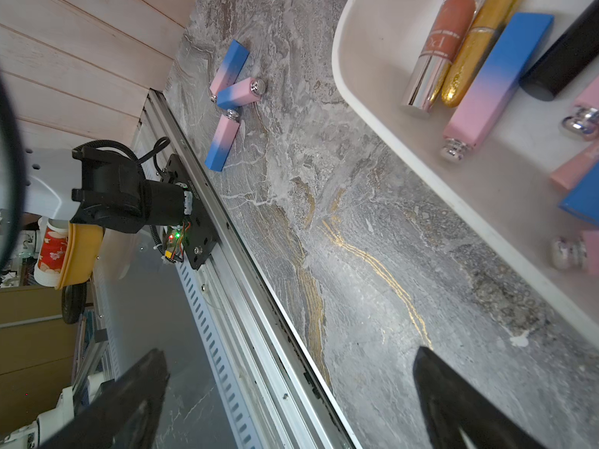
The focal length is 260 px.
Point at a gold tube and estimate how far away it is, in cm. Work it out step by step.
Pixel: (475, 42)
Endpoints: (465, 38), (490, 52)
Apparent span = √((490 − 465)² + (52 − 38)²) = 29 px
Physical span ≈ 1.7 cm
Distance from the camera = focal length × physical span ÷ apparent span = 260 × 1.7 ÷ 29 = 15.2 cm
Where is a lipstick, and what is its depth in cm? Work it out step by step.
Pixel: (449, 39)
Endpoints: (426, 41), (455, 54)
Apparent span = √((455 − 426)² + (54 − 41)²) = 32 px
Physical span ≈ 2.1 cm
Distance from the camera = focal length × physical span ÷ apparent span = 260 × 2.1 ÷ 32 = 17.1 cm
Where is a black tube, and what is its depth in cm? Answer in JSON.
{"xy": [543, 83], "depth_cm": 13.9}
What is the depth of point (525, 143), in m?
0.154
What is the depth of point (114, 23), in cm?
46.3
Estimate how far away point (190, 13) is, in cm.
46.4
